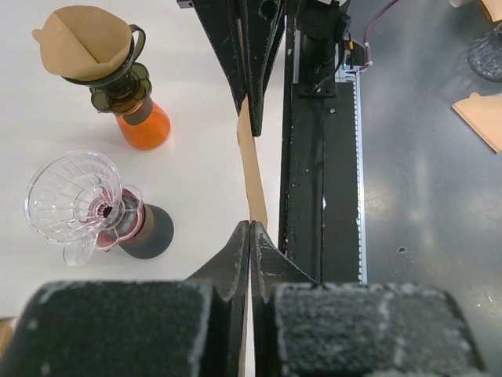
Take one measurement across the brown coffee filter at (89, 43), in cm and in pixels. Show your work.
Real span ≈ 11.3 cm
Edge pixels: (33, 30), (127, 53)
Span in pixels = sqrt((127 - 33)^2 + (53 - 30)^2) = 97 px
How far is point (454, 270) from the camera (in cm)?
47.4
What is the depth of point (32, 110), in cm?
61.6
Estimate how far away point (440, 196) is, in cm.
51.4
